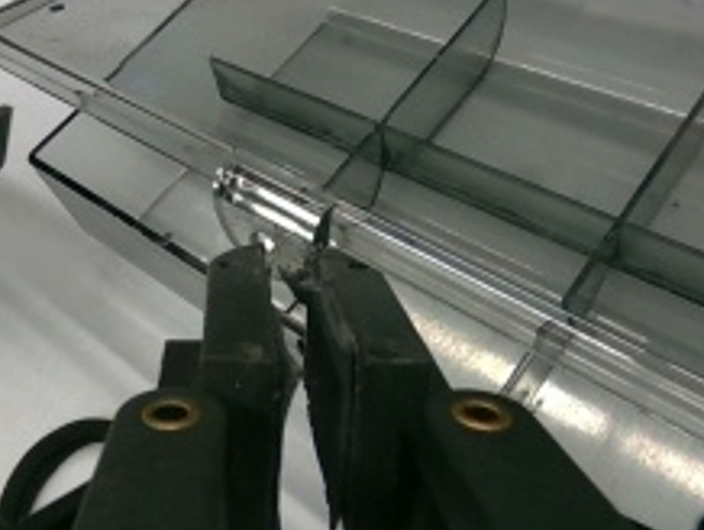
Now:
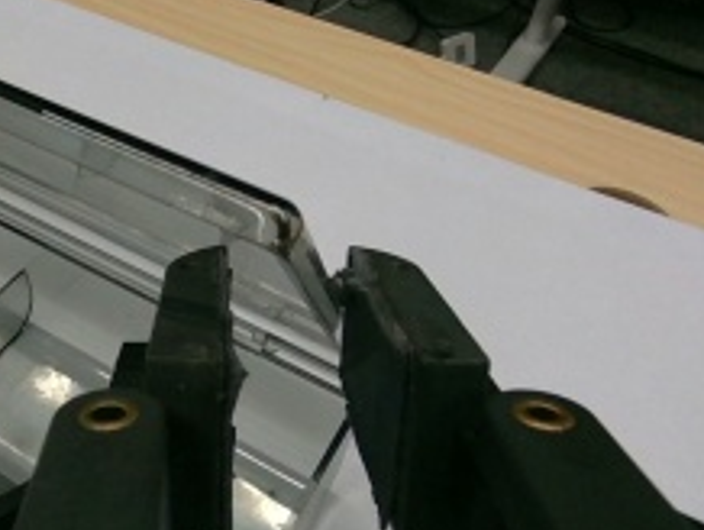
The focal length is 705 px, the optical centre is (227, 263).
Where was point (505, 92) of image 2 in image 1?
out of view
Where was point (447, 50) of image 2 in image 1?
out of view
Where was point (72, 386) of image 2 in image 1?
[570, 120]
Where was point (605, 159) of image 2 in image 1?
out of view
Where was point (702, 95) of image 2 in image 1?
out of view
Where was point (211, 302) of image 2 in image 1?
on the gripper
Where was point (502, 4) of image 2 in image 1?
out of view
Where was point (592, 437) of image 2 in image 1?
on the gripper
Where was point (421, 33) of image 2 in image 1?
out of view
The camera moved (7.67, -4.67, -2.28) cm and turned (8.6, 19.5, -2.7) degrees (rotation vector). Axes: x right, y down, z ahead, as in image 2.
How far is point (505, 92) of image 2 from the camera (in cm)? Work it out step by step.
Match in image 1: out of view, so can't triangulate
Depth: about 39.0 cm
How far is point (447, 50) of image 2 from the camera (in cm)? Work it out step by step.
Match in image 1: out of view, so can't triangulate
Depth: about 144.7 cm
